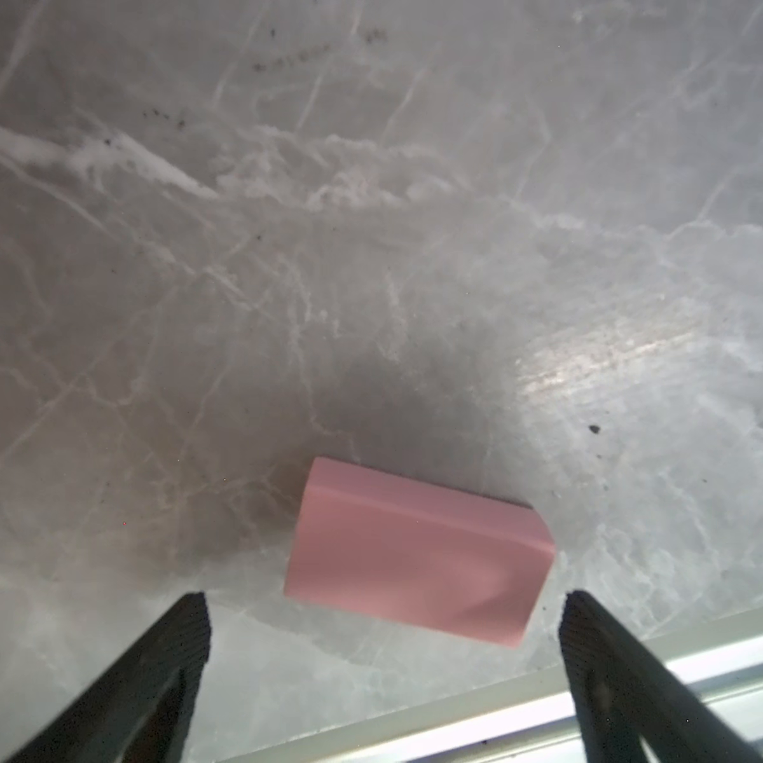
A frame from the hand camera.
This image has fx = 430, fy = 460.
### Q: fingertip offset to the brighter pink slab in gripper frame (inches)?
0.3 in right, then 0.3 in up, then 0.4 in forward

